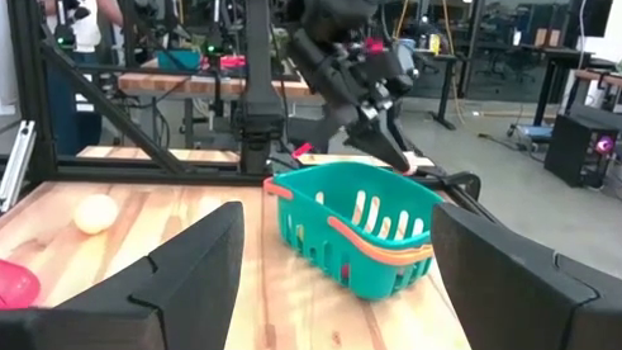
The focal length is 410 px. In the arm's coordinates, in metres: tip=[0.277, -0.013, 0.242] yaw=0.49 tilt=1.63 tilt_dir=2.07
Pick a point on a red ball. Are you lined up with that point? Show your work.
Red ball: at (3, 285)
Going straight down, the gripper lands: below the picture
Error right in the picture ~ -0.287 m
Error up in the picture ~ 0.228 m
Picture right, in the arm's axes = (cos(yaw), sin(yaw)) = (cos(0.49), sin(0.49)) = (0.882, 0.471)
Picture up, in the arm's axes = (-sin(yaw), cos(yaw)) = (-0.471, 0.882)
Move = error right * picture right + error up * picture up = -0.287 * (0.882, 0.471) + 0.228 * (-0.471, 0.882) = (-0.361, 0.066) m
Goal = tip + move = (0.277, -0.013) + (-0.361, 0.066) = (-0.084, 0.053) m
Distance to move = sqrt((-0.361)**2 + 0.066**2) = 0.367 m
Lined up (within 0.02 m)? 0.367 >= 0.02, so no
